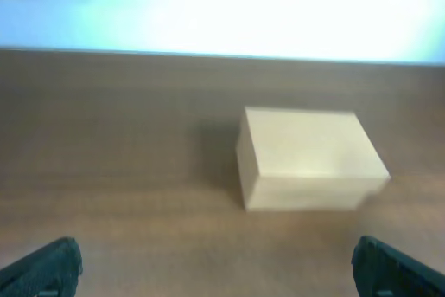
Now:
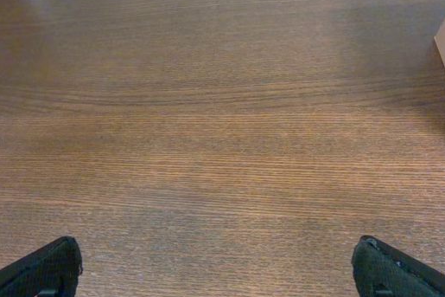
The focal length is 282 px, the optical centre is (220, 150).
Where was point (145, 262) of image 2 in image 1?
[78, 284]
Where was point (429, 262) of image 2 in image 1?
[221, 261]
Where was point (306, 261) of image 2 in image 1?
[167, 269]
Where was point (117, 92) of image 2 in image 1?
[47, 177]
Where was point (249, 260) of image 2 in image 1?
[138, 273]
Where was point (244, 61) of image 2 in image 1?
[135, 157]
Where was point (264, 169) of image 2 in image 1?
[147, 224]
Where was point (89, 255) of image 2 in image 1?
hidden
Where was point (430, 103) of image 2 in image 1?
[230, 184]
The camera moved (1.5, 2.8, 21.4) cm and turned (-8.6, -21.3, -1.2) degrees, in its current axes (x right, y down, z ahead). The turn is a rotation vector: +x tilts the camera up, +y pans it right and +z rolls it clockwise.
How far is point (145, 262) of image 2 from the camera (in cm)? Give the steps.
Match in image 1: (78, 284)
Lens distortion: small
Corrected for the turn = (78, 284) rotated by (8.6, 21.3, 1.2) degrees = (195, 223)
Parallax in x = 195 − 145 = 50 px
Pixels from centre = 195 − 220 = -25 px
Depth = (focal length × move right − pixels from centre × move ahead) / parallax = (282 × 1.5 − (-25) × 21.4) / 50 = (423 − (-535)) / 50 = 958 / 50 = 19.2 cm
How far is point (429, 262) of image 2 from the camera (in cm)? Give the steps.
Match in image 1: (221, 261)
Lens distortion: small
Corrected for the turn = (221, 261) rotated by (8.6, 21.3, 1.2) degrees = (326, 221)
Parallax in x = 326 − 429 = -103 px
Pixels from centre = 326 − 220 = 106 px
Depth = (focal length × move right − pixels from centre × move ahead) / parallax = (282 × 1.5 − 106 × 21.4) / (-103) = (423 − 2268.4) / (-103) = -1845.4 / (-103) = 17.9 cm
